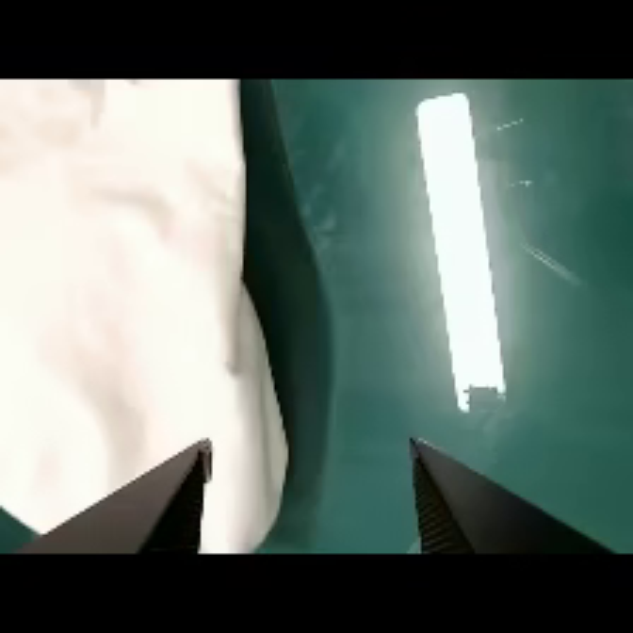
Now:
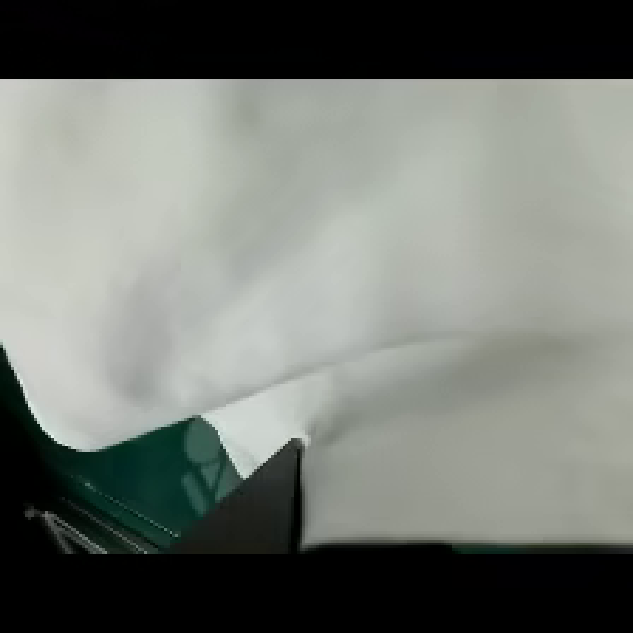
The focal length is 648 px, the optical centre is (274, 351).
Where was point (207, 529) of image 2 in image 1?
on the gripper
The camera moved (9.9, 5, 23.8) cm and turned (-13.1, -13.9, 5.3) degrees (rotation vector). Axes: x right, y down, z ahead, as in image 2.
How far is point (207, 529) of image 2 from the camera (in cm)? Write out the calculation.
In image 1: it moves with the camera, so can't triangulate
Depth by eye ≈ 13.7 cm
